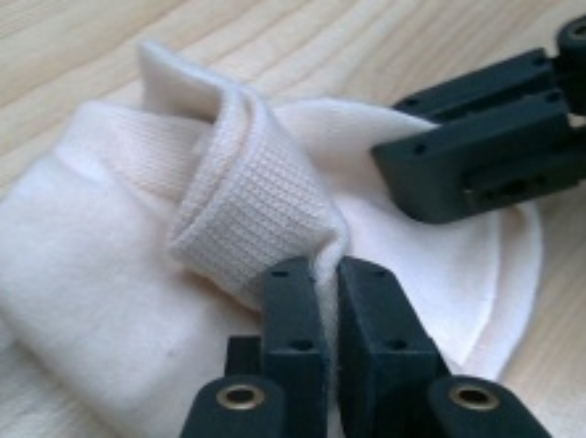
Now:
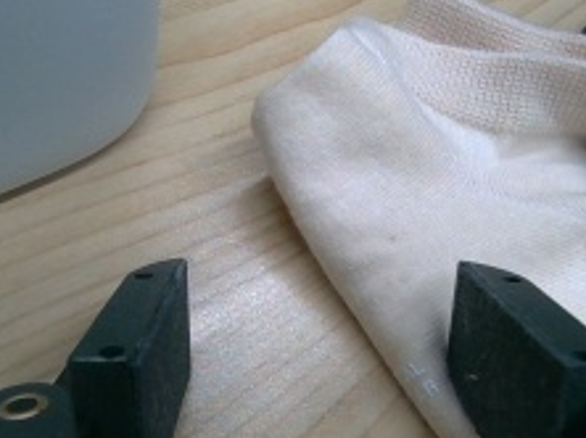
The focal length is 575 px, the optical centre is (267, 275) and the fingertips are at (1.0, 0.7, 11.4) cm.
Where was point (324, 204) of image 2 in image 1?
[75, 348]
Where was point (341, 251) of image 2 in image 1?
[104, 393]
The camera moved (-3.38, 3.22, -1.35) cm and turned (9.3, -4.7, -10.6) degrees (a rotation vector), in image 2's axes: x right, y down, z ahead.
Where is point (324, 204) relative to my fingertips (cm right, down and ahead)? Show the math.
Same point in image 1: (75, 348)
Lens distortion: small
With the camera's turn undone = (75, 348) rotated by (-9.3, 4.7, 10.6) degrees = (103, 409)
Parallax in x = 103 - 324 = -221 px
Pixels from centre = 103 - 267 = -164 px
Depth = (focal length · move right - pixels from centre · move ahead) / parallax = (575 · (-3.38) - (-164) · (-1.35)) / (-221) = (-1943.5 - 221.4) / (-221) = -2164.9 / (-221) = 9.8 cm
Right of the camera = (x - centre x) · depth / focal length = (324 - 267) · 9.8 / 575 = 1.0 cm
Down from the camera = (y - centre y) · depth / focal length = (204 - 275) · 9.8 / 575 = -1.2 cm
From the fingertips = (right, down, depth) - fingertips = (1.0, -1.2, 9.8) - (1.0, 0.7, 11.4) = (0.0, -1.9, -1.6) cm
Would closing now pinch that exact spot? no
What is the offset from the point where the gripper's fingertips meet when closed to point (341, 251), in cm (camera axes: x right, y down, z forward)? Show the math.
Same point in image 1: (104, 393)
Lens distortion: small
With the camera's turn undone = (104, 393) rotated by (-9.3, 4.7, 10.6) degrees = (120, 461)
Parallax in x = 120 - 341 = -221 px
Pixels from centre = 120 - 267 = -147 px
Depth = (focal length · move right - pixels from centre · move ahead) / parallax = (575 · (-3.38) - (-147) · (-1.35)) / (-221) = (-1943.5 - 198.45) / (-221) = -2141.95 / (-221) = 9.7 cm
Right of the camera = (x - centre x) · depth / focal length = (341 - 267) · 9.7 / 575 = 1.2 cm
Down from the camera = (y - centre y) · depth / focal length = (251 - 275) · 9.7 / 575 = -0.4 cm
From the fingertips = (right, down, depth) - fingertips = (1.2, -0.4, 9.7) - (1.0, 0.7, 11.4) = (0.2, -1.1, -1.7) cm
Would closing now pinch that exact spot? maybe
